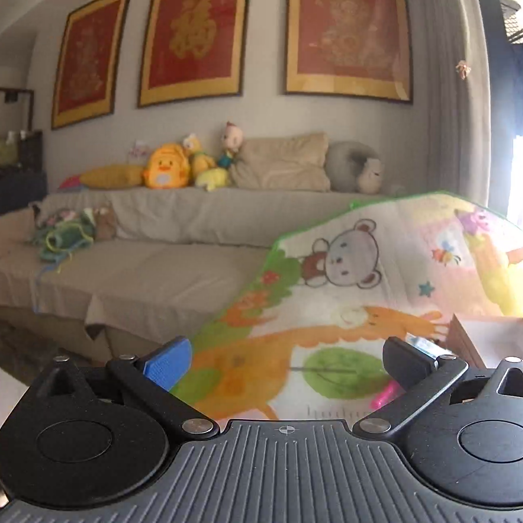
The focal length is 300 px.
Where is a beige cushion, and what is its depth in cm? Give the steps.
Location: (290, 164)
Edges: (235, 162), (324, 162)
Apparent span = 324 - 235 = 89 px
Real span ≈ 43.3 cm
Distance from the camera = focal length × real span / apparent span = 300 × 43.3 / 89 = 146.0 cm
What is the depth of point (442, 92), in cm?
107.1
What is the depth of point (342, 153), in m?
1.380
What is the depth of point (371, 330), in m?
0.610
